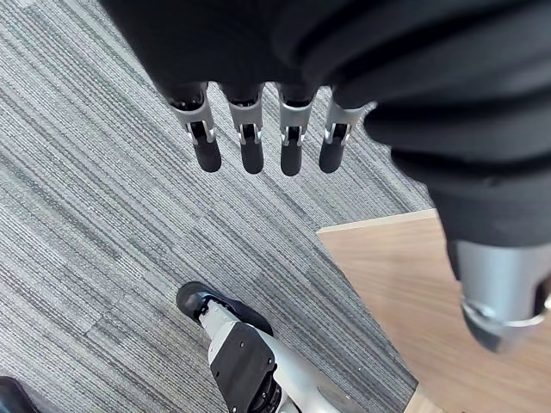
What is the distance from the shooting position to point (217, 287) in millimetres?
485

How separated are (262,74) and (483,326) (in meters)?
0.08

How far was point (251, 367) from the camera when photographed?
0.25 metres

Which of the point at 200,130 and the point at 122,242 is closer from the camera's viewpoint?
the point at 200,130

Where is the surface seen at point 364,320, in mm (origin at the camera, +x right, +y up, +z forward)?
(171, -227, 559)

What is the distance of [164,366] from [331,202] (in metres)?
0.44

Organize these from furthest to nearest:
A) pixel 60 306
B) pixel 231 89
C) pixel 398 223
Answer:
pixel 60 306
pixel 398 223
pixel 231 89

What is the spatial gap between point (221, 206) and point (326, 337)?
0.34 m

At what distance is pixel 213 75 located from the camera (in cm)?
6.3

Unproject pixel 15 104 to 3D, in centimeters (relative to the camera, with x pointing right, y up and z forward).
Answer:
(-44.7, 18.3, 42.8)

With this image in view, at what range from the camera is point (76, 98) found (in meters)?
0.46

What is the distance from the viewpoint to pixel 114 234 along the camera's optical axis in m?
0.45

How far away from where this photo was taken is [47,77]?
0.45m

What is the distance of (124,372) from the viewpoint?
0.43 metres

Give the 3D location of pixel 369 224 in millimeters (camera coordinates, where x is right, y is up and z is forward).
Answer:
(109, -14, 334)

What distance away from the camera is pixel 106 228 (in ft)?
1.47

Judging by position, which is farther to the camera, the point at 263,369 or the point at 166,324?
the point at 166,324

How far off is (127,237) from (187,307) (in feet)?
0.53

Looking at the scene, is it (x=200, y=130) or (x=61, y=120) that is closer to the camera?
(x=200, y=130)

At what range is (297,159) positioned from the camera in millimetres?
174

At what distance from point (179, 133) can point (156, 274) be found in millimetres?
265

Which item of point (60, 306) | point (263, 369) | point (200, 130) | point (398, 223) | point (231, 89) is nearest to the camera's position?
point (231, 89)

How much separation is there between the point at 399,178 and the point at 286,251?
339 millimetres
